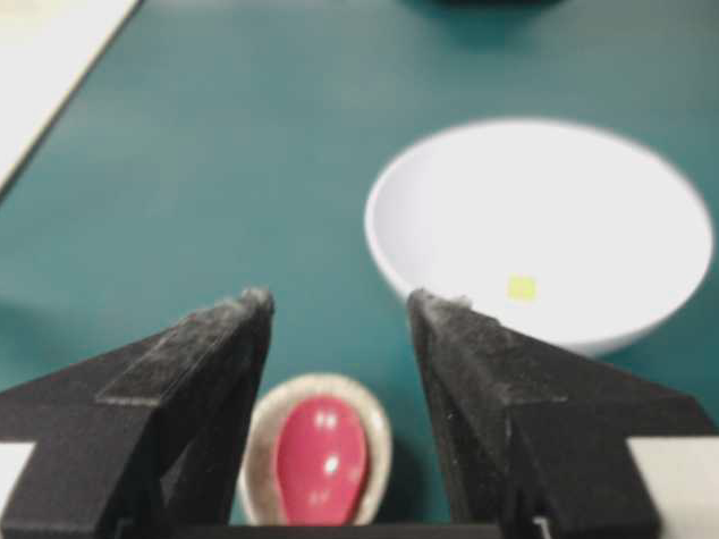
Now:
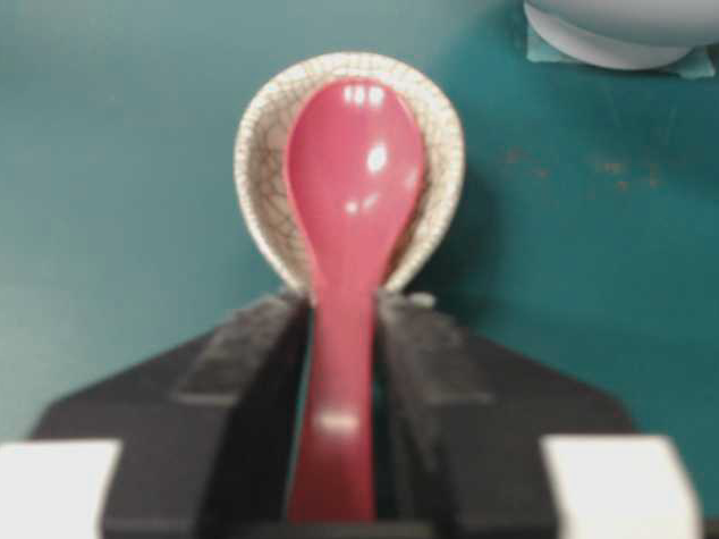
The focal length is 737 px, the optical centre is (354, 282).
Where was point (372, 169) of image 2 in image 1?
[331, 464]
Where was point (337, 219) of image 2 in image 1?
[305, 504]
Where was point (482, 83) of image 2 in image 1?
[421, 373]
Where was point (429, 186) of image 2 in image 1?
[369, 473]
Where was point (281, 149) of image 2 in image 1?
[272, 447]
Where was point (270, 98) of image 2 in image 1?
[265, 412]
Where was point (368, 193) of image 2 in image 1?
[327, 482]
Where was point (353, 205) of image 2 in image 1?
[316, 493]
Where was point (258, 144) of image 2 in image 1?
[256, 447]
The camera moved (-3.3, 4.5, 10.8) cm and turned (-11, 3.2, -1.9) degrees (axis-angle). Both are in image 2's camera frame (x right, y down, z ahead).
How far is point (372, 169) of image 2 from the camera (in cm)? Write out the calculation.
Same point in image 1: (331, 464)
Lens distortion: small
Corrected for the turn = (331, 464) rotated by (11, -3.2, 1.9) degrees = (287, 318)
Parallax in y = 318 − 169 = 149 px
Pixels from centre = 318 − 282 = 36 px
Depth = (focal length × move down − pixels from centre × move ahead) / parallax = (737 × 4.5 − 36 × 10.8) / 149 = (3316.5 − 388.8) / 149 = 2927.7 / 149 = 19.6 cm
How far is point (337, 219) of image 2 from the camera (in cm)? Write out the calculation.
Same point in image 1: (305, 504)
Lens distortion: small
Corrected for the turn = (305, 504) rotated by (11, -3.2, 1.9) degrees = (261, 355)
Parallax in y = 355 − 219 = 136 px
Pixels from centre = 355 − 282 = 73 px
Depth = (focal length × move down − pixels from centre × move ahead) / parallax = (737 × 4.5 − 73 × 10.8) / 136 = (3316.5 − 788.4) / 136 = 2528.1 / 136 = 18.6 cm
